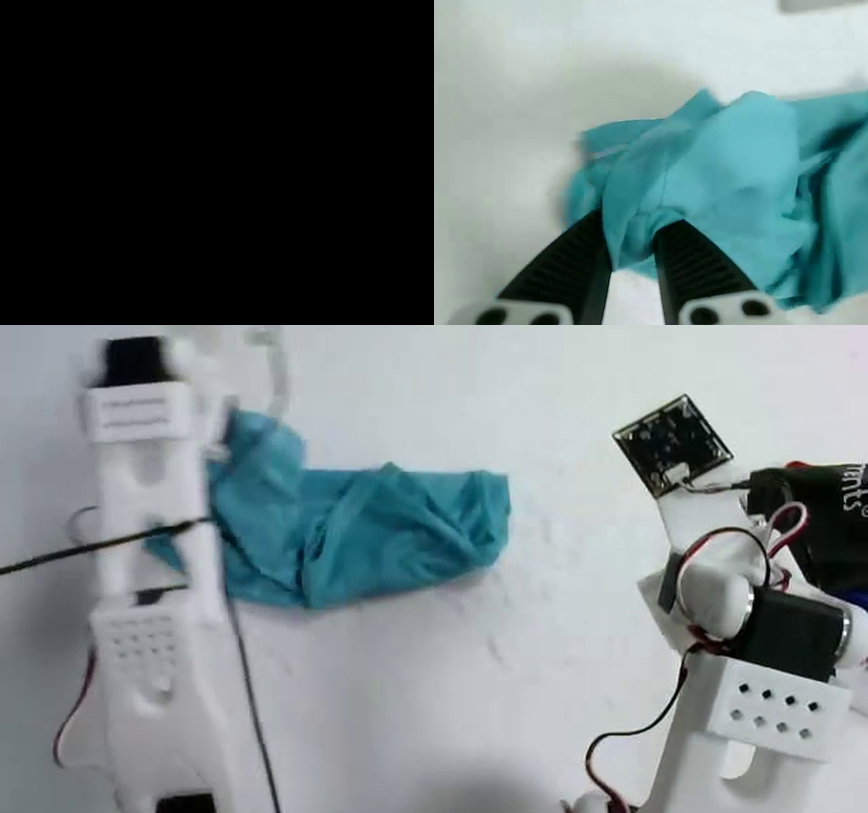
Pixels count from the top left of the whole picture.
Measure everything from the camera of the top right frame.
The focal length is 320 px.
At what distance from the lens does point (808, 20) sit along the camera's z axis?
0.630ft

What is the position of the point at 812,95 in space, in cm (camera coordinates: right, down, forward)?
(10.0, -4.2, 19.8)

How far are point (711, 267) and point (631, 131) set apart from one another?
0.415ft

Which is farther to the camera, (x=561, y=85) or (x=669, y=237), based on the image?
(x=561, y=85)

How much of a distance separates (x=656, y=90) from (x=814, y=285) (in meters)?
0.159

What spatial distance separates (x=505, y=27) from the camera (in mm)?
207

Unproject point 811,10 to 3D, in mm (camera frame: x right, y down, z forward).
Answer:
(96, -91, 191)

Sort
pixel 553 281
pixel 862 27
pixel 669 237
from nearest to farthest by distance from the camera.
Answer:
1. pixel 553 281
2. pixel 669 237
3. pixel 862 27

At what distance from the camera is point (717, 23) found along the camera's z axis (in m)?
0.196

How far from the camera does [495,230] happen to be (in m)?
0.230

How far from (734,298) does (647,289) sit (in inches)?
6.39

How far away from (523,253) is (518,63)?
0.134m

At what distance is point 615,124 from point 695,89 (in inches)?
2.21

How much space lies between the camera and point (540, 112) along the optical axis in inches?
8.43

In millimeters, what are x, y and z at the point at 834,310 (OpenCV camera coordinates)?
(125, 101, 217)

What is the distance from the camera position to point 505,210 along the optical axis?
22.7 cm

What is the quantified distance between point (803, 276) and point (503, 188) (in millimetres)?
210

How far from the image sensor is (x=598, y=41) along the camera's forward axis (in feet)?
0.668

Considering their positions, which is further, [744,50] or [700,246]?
[744,50]

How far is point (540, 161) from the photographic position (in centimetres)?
21.9

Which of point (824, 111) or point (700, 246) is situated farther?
point (824, 111)

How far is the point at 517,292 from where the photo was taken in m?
0.082

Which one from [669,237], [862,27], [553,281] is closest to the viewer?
[553,281]
